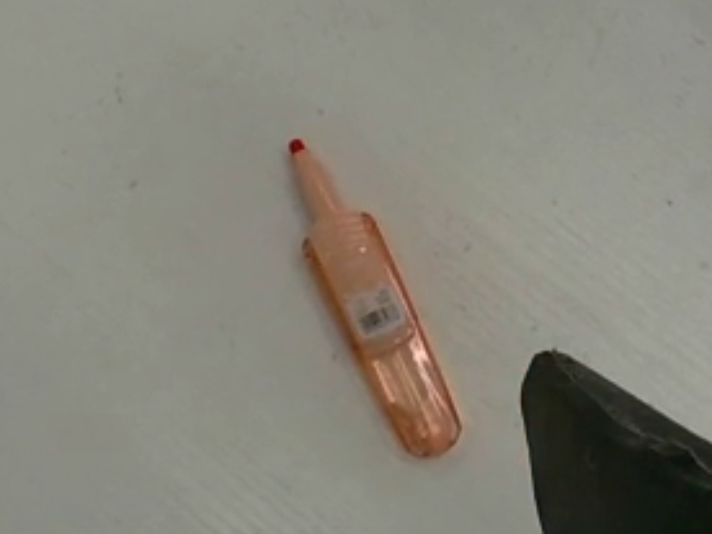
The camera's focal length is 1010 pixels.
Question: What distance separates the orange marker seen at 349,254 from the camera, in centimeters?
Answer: It's about 34 cm away.

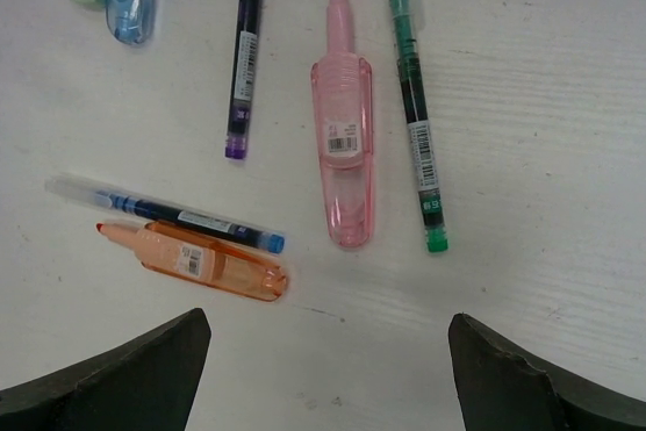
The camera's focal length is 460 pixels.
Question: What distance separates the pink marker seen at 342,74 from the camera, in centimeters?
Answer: It's about 20 cm away.

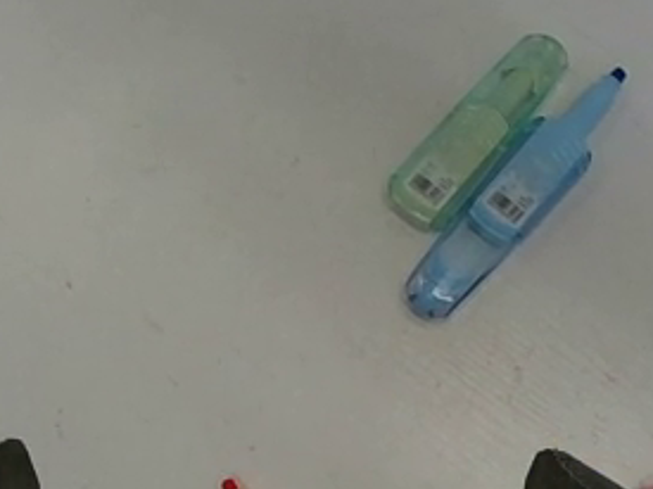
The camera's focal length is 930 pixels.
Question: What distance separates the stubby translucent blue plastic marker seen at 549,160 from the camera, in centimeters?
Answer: It's about 33 cm away.

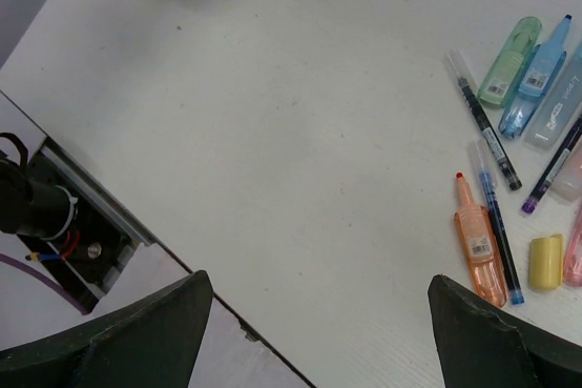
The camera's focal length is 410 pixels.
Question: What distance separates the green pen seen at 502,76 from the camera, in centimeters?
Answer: It's about 35 cm away.

